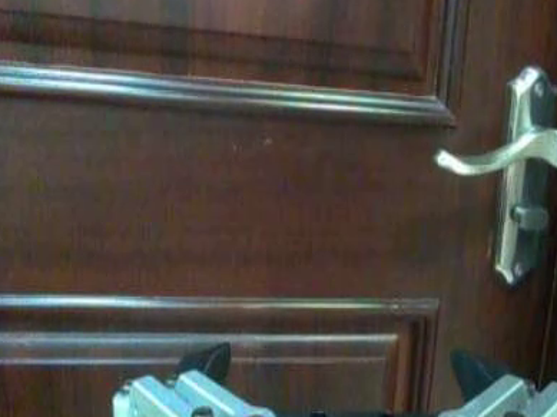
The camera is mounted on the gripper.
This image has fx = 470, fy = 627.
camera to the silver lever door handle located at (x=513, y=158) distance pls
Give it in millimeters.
I'd say 369mm.

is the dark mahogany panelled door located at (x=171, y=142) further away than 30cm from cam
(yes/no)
Yes

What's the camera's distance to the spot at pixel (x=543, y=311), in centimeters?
That's 44.5cm.

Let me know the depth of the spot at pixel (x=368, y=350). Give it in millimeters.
449mm.

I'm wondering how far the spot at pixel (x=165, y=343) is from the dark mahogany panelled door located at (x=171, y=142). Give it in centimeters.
roughly 13.8cm

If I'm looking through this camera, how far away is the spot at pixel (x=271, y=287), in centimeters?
I'd say 43.1cm.

